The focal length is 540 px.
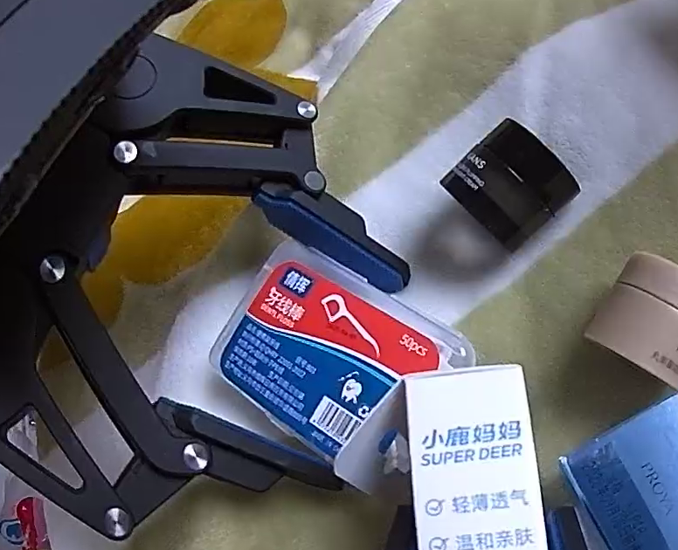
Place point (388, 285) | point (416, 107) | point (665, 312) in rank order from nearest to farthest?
1. point (665, 312)
2. point (388, 285)
3. point (416, 107)

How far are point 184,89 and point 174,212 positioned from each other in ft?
0.360

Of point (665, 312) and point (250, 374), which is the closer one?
point (665, 312)

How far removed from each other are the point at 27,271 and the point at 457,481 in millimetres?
115

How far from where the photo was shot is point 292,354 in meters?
0.164

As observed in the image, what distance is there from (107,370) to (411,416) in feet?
0.259

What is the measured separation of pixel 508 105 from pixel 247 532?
0.177 metres

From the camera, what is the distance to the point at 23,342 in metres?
0.120

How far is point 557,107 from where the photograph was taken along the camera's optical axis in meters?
0.177

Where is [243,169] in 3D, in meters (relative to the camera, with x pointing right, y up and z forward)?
(-0.031, 0.033, 0.165)

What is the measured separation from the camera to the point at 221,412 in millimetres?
187

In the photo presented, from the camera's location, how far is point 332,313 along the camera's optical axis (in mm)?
163

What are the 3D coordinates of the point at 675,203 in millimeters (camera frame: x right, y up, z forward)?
(102, 27, 144)

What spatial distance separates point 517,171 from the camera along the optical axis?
0.502 ft

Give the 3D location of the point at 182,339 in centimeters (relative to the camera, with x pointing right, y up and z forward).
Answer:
(-6.3, -2.3, 20.8)

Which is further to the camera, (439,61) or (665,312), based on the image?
(439,61)

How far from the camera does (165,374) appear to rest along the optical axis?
20.6cm

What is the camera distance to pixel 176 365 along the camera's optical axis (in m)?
0.204

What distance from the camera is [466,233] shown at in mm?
182

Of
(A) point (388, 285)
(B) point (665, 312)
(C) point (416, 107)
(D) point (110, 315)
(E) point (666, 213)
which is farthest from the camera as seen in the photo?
(D) point (110, 315)

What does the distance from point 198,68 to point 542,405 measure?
151mm

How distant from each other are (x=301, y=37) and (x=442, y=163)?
0.159 m

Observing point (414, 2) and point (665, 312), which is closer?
point (665, 312)
